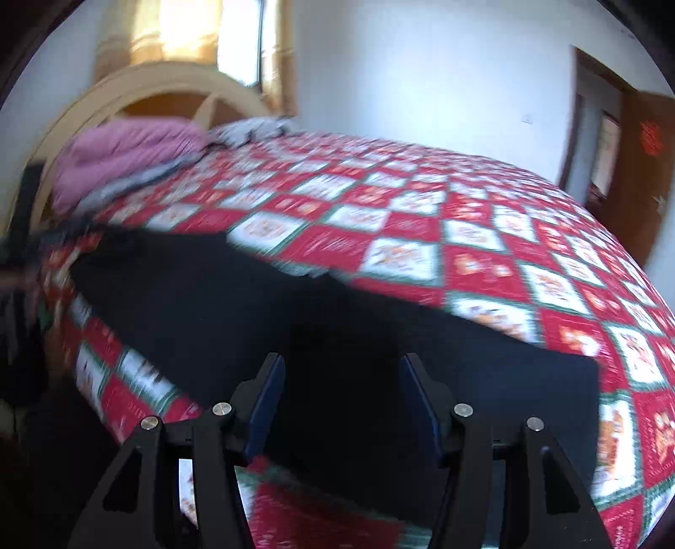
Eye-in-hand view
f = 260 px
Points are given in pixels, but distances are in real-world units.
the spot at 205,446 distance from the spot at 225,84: 1.70 m
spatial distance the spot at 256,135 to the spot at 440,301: 1.24 m
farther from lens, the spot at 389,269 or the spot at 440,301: the spot at 389,269
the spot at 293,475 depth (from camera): 0.12 m
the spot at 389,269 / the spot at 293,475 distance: 0.20 m
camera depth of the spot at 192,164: 0.72 m
